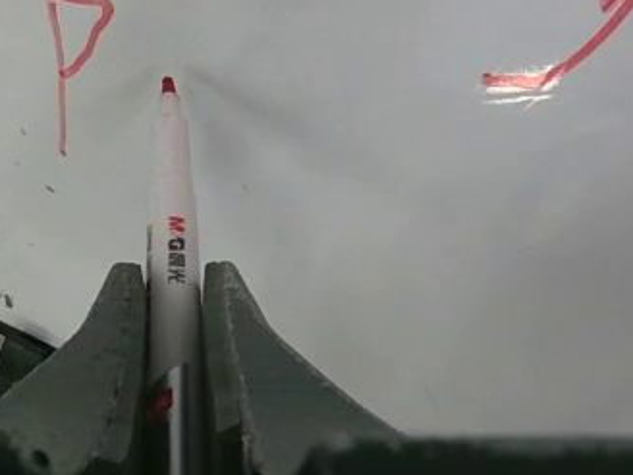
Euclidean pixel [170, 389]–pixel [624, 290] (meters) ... 0.125
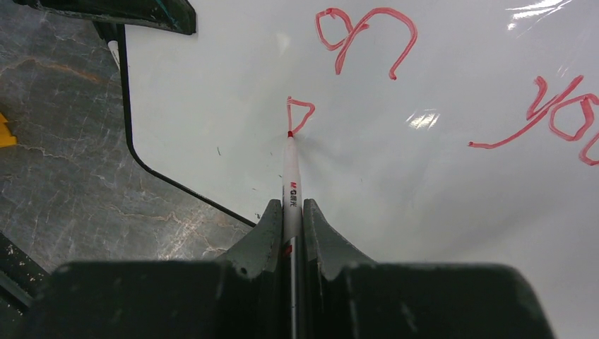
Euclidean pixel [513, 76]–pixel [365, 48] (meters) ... 0.065
